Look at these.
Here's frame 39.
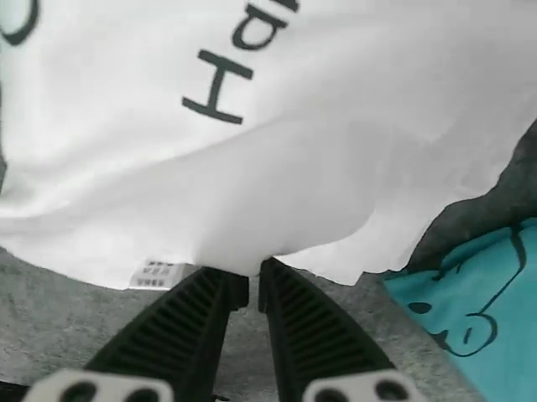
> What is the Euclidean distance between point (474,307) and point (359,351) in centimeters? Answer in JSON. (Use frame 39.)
{"result_cm": 12.3}
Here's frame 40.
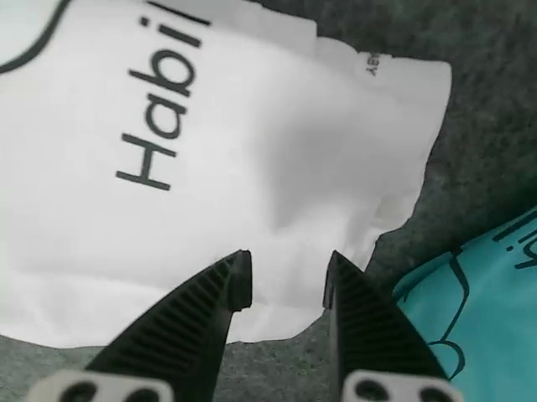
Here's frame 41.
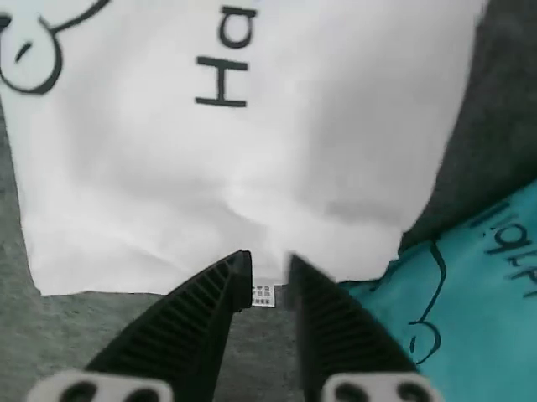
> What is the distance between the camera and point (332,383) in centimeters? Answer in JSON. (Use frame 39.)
{"result_cm": 7.4}
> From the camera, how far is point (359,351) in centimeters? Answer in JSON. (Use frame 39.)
{"result_cm": 8.7}
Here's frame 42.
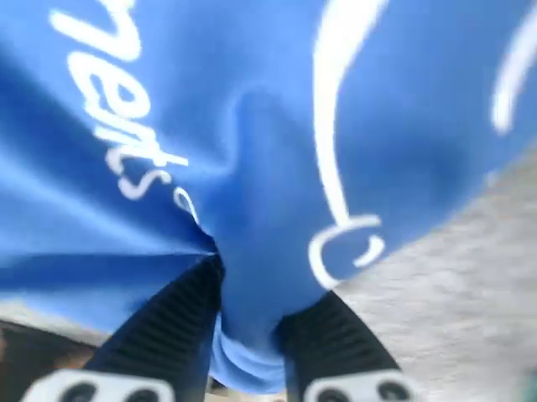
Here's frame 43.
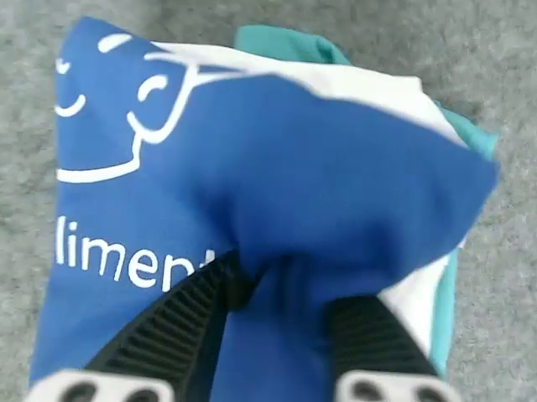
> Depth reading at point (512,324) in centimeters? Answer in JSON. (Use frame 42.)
{"result_cm": 15.6}
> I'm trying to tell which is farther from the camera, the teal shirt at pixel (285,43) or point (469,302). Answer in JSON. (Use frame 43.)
{"result": "point (469,302)"}
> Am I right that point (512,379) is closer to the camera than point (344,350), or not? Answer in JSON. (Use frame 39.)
{"result": false}
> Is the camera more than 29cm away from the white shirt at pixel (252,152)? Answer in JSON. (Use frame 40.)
{"result": false}
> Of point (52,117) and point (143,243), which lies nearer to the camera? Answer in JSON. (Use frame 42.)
{"result": "point (52,117)"}
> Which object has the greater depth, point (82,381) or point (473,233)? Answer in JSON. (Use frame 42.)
{"result": "point (473,233)"}
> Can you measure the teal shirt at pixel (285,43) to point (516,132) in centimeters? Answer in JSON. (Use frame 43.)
{"result_cm": 13.3}
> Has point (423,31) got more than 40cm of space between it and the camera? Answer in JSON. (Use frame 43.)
{"result": false}
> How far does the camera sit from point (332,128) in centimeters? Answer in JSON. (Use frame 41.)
{"result_cm": 15.8}
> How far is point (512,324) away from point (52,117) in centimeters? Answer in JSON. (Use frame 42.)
{"result_cm": 18.2}
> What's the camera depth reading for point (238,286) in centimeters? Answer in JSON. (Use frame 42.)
{"result_cm": 11.6}
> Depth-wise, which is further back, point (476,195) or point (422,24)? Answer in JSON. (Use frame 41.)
{"result": "point (476,195)"}
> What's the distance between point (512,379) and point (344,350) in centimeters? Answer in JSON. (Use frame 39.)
{"result_cm": 16.6}
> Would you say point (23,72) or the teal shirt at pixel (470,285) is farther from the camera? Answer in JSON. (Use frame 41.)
{"result": "teal shirt at pixel (470,285)"}
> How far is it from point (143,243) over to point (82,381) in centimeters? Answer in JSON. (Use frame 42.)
{"result_cm": 6.0}
